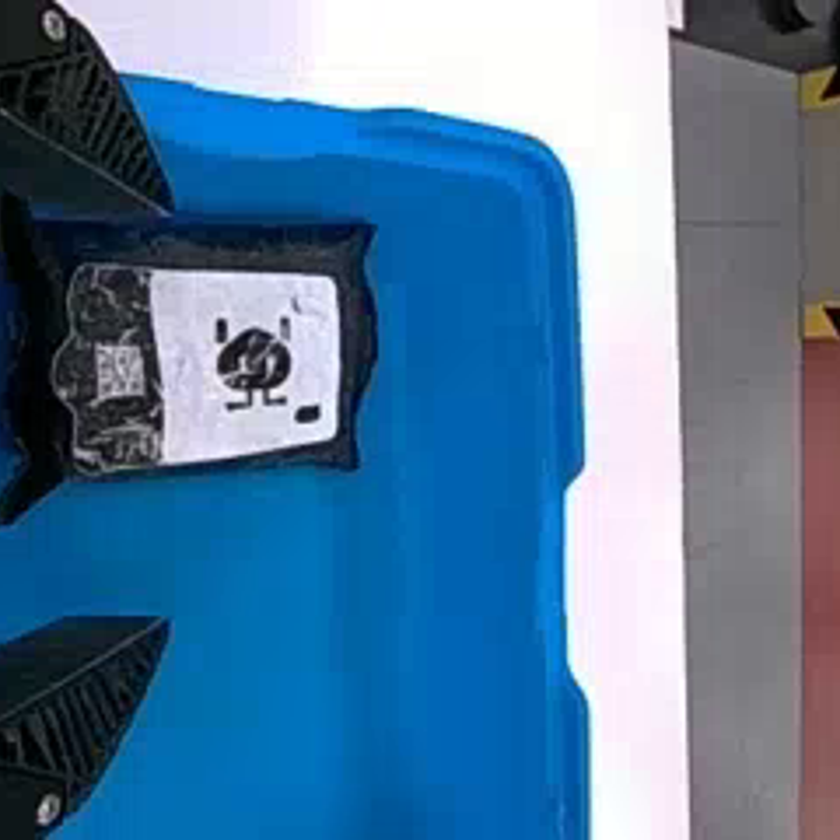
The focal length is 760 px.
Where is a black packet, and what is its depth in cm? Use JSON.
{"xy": [197, 344], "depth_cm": 22.3}
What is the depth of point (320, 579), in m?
0.298
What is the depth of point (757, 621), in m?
2.109
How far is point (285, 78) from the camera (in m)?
0.278
